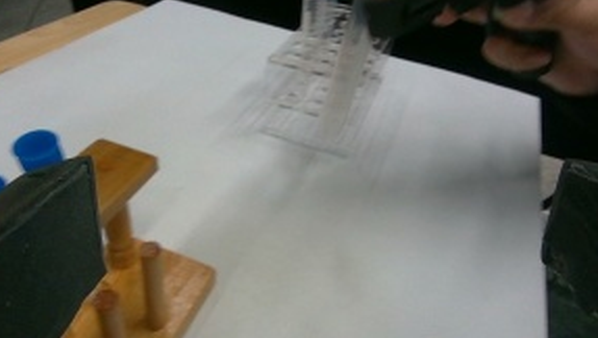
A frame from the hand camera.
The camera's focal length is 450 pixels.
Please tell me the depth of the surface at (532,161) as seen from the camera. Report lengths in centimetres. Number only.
41.8
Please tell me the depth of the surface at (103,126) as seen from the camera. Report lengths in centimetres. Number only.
38.0
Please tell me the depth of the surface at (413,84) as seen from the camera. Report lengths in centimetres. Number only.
51.1
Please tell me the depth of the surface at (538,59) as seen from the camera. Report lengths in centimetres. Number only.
28.2
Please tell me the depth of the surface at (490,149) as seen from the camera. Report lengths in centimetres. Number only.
42.6
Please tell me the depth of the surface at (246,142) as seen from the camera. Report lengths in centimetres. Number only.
38.8
